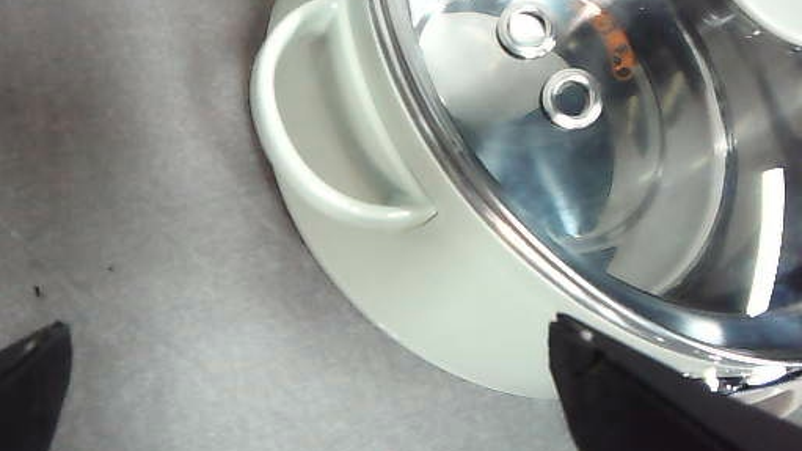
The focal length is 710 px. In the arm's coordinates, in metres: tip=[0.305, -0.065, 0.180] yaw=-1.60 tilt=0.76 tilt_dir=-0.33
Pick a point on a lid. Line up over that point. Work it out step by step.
Lid: pixel (583, 73)
Where the gripper would land: (197, 409)
Gap right in the picture ≈ 0.181 m
Gap up in the picture ≈ 0.163 m
Picture right, in the arm's axes = (cos(yaw), sin(yaw)) = (cos(-1.60), sin(-1.60)) = (-0.029, -1.000)
Picture up, in the arm's axes = (-sin(yaw), cos(yaw)) = (1.000, -0.029)
Move = gap right × picture right + gap up × picture up = 0.181 × (-0.029, -1.000) + 0.163 × (1.000, -0.029) = (0.158, -0.186) m
Goal = tip + move = (0.305, -0.065) + (0.158, -0.186) = (0.463, -0.251) m
Length of the move = √(0.158² + (-0.186)²) = 0.244 m
Lined up already (within 0.02 m)? 0.244 ≥ 0.02, so no
